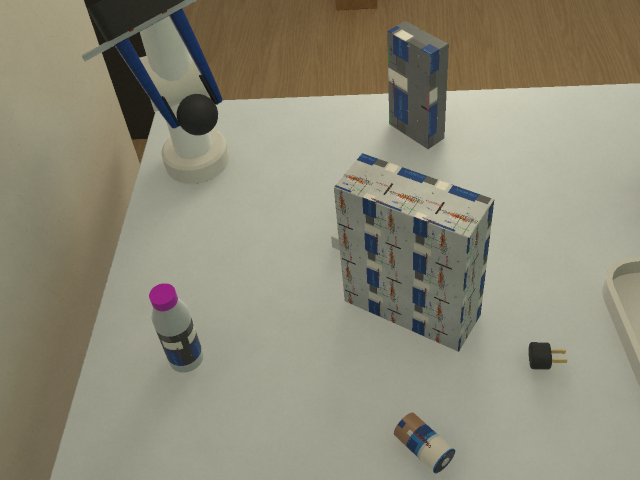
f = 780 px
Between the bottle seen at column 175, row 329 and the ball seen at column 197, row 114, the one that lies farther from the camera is the bottle.
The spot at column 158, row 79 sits 1052 mm from the camera.
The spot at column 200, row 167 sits 1156 mm from the camera.
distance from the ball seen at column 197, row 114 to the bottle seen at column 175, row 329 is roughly 276 mm
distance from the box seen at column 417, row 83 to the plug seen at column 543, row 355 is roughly 432 mm
